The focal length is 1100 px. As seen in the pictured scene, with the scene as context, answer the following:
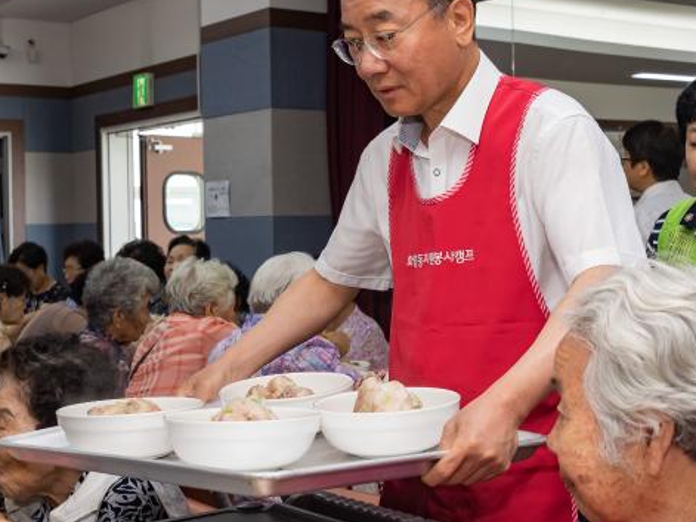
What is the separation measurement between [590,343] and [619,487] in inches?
5.9

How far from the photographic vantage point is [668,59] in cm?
433

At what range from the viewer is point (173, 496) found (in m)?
1.83

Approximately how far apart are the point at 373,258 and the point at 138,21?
7379 mm

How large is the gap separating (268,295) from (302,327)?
6.08ft

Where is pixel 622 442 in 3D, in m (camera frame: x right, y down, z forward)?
(0.28, 0.18, 1.10)

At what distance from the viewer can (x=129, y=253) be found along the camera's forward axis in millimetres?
5538

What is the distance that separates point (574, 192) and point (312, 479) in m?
0.61

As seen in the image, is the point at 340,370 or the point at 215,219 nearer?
the point at 340,370

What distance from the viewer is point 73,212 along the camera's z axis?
9.91 m

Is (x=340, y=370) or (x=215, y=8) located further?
(x=215, y=8)

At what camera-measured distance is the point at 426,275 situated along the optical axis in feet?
5.40

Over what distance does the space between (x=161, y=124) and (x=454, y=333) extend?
7448 millimetres

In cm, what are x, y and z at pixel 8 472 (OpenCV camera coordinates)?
(-59, 37, 197)

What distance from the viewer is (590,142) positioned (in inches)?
60.2

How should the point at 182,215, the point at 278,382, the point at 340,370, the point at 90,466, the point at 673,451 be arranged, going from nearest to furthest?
the point at 673,451
the point at 90,466
the point at 278,382
the point at 340,370
the point at 182,215

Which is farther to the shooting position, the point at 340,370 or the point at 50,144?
the point at 50,144

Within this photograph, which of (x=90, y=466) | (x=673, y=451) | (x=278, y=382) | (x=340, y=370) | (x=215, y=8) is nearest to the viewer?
(x=673, y=451)

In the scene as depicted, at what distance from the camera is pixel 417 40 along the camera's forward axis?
1.53 m

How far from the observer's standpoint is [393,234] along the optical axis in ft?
5.74

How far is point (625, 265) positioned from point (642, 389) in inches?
16.6

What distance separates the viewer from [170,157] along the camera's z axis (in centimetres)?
928

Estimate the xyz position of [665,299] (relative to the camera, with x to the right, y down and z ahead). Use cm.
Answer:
(32, 4, 109)
